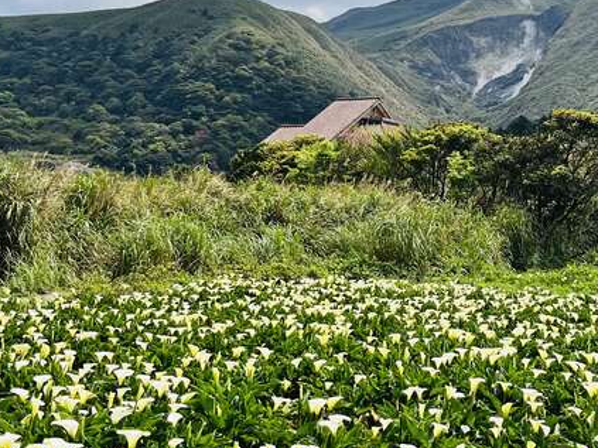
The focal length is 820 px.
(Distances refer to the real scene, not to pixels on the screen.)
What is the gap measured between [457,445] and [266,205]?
1255cm

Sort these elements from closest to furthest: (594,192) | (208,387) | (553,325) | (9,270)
(208,387) → (553,325) → (9,270) → (594,192)

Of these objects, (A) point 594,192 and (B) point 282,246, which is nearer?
(B) point 282,246

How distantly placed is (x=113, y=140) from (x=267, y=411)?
6110cm

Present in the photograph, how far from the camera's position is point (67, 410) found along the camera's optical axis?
14.1ft

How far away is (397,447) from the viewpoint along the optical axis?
3.72 metres

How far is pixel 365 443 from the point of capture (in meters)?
3.70

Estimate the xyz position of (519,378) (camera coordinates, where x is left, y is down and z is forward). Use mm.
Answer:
(-1339, 931, 4917)

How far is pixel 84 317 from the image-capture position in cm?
770

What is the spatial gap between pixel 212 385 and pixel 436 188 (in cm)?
1851

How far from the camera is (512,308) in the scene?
8.43m

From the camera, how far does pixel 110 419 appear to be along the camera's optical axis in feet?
13.0

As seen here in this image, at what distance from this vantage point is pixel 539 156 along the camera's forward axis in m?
17.7

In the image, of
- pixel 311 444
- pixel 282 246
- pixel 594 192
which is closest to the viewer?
pixel 311 444

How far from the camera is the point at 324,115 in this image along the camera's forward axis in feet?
184

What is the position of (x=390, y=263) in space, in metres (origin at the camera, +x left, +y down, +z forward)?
(-1.58, 0.66, 13.87)

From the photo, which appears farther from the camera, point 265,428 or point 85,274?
point 85,274

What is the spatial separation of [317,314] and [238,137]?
58348mm

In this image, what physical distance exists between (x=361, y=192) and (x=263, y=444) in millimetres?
14125

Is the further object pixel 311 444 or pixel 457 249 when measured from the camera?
pixel 457 249

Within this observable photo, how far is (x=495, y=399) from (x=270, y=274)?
8.17 metres

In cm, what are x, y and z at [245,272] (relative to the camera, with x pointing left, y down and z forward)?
(77, 71, 1287)

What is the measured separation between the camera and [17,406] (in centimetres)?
453
